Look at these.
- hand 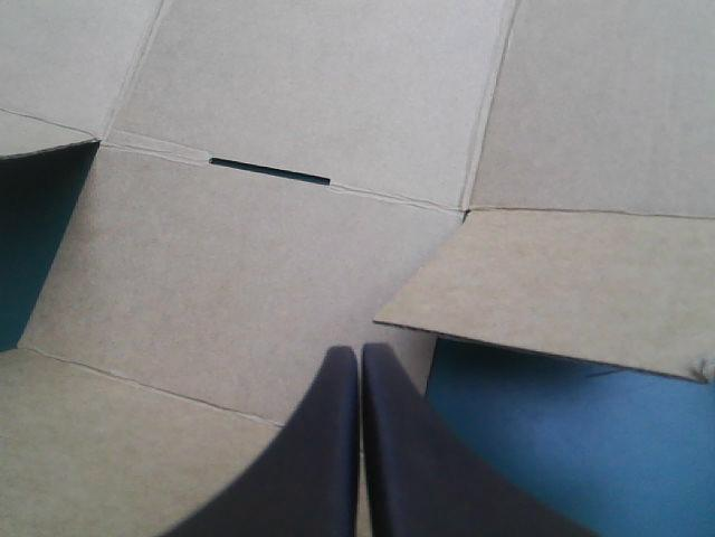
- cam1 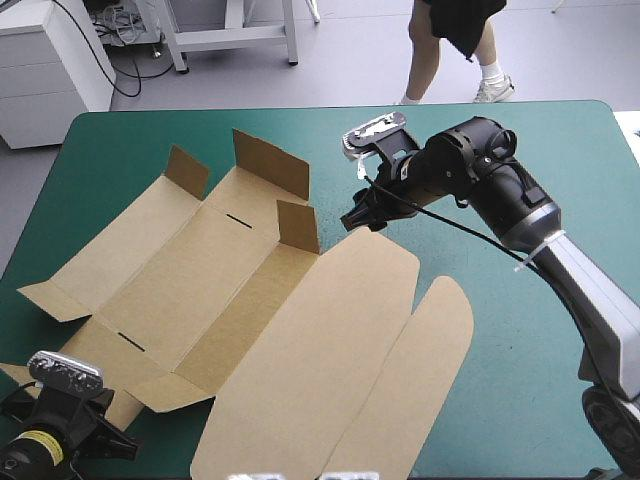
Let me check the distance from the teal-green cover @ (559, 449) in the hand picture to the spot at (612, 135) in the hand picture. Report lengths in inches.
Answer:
It's about 4.7 inches.
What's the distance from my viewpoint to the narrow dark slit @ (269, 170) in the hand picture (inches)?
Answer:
9.4 inches or so.
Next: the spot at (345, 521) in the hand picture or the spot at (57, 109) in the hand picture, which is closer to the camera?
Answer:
The spot at (345, 521) in the hand picture sits closer.
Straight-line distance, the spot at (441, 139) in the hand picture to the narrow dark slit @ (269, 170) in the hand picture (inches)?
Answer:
My estimate is 2.9 inches.
